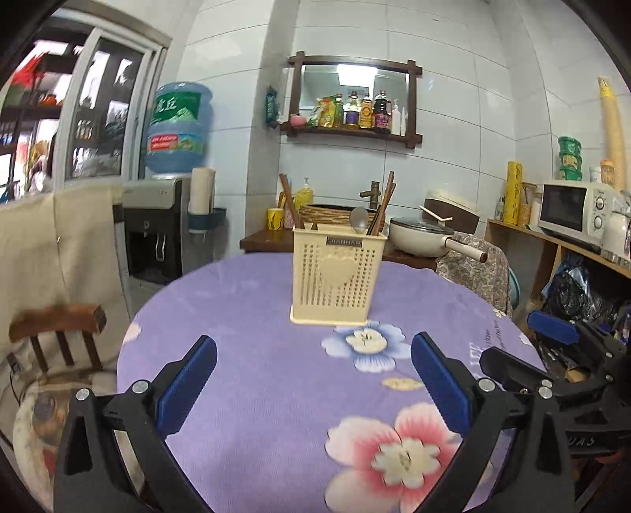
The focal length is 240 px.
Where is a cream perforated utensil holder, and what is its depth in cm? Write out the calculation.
Pixel: (336, 262)
Opposite edges: (293, 273), (377, 276)
Apparent size = √((377 − 293)² + (276 − 273)²) = 84 px
Actual size ≈ 13.1 cm
Distance = focal length × actual size ÷ apparent size = 240 × 13.1 ÷ 84 = 37.4 cm
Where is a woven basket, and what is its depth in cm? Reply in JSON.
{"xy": [327, 214], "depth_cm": 90.7}
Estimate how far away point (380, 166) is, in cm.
120.9
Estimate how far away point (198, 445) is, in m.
0.158
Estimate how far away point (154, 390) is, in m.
0.064
